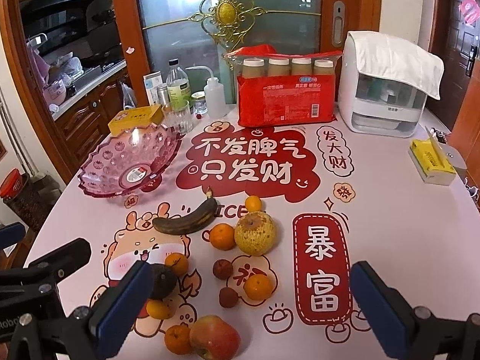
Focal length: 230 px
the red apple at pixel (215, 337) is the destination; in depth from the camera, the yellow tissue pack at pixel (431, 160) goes closer
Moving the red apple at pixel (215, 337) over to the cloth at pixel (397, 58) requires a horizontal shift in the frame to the right.
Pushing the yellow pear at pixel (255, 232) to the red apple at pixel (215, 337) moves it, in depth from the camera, closer
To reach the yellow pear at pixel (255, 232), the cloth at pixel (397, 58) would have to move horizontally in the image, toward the left.
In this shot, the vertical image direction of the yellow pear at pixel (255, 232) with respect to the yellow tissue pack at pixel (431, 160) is down.
